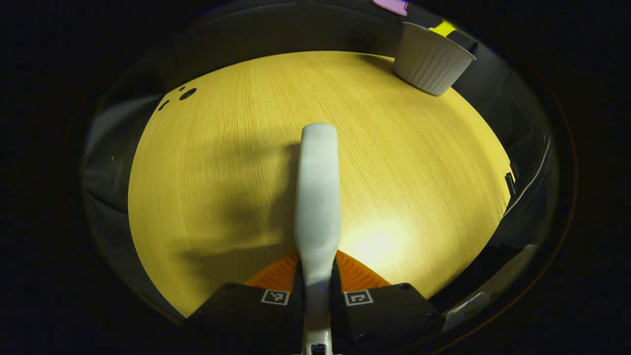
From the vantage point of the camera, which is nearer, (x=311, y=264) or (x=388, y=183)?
(x=311, y=264)

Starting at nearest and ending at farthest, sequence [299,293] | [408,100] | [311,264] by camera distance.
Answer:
1. [299,293]
2. [311,264]
3. [408,100]

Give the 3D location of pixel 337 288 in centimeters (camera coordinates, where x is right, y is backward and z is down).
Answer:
(1.4, -7.9, 7.8)

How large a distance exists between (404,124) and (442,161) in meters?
0.099

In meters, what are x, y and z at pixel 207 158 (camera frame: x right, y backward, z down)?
(-0.145, -0.176, -0.035)

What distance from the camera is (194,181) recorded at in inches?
6.46

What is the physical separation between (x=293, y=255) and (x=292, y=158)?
122 mm

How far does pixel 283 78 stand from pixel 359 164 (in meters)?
0.236

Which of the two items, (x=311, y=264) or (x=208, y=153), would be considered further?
(x=208, y=153)

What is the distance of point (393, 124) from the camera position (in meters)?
0.218

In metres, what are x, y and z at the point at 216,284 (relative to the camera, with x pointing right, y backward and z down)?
(-0.125, -0.127, 0.148)

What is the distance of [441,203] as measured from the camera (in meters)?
0.179

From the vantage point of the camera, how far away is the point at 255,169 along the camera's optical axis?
177 mm

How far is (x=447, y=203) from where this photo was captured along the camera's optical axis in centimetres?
18.0

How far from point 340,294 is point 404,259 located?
0.431ft

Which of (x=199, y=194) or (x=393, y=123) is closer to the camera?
(x=199, y=194)

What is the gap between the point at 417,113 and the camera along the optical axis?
0.775 ft

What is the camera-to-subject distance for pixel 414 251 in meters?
0.156

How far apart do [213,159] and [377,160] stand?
217 millimetres

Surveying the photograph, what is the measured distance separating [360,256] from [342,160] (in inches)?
5.20

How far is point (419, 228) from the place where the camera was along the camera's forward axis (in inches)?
6.56

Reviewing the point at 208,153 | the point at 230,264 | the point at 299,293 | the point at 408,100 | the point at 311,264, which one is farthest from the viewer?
the point at 408,100

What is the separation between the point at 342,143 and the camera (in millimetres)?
198
